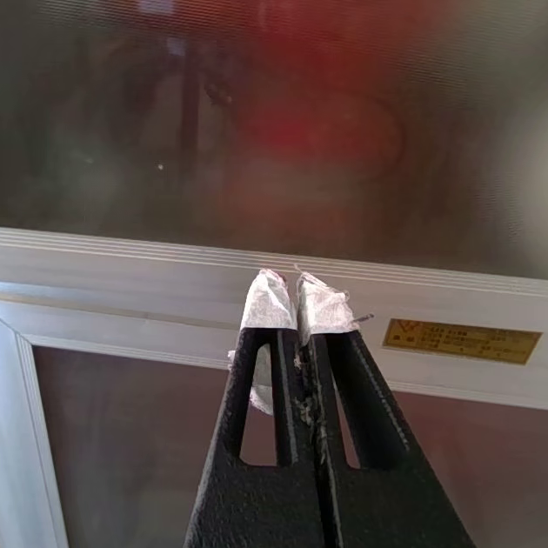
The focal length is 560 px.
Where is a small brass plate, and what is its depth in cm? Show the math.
Location: (462, 340)
Edges: (384, 334), (534, 349)
Size in the image = √((534 − 384)² + (349 − 334)²) = 151 px
Physical size ≈ 8.9 cm
Distance from the camera = focal length × physical size ÷ size in the image = 560 × 8.9 ÷ 151 = 33.0 cm
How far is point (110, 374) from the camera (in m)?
0.37
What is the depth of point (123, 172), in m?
0.31
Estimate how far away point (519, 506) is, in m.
0.42
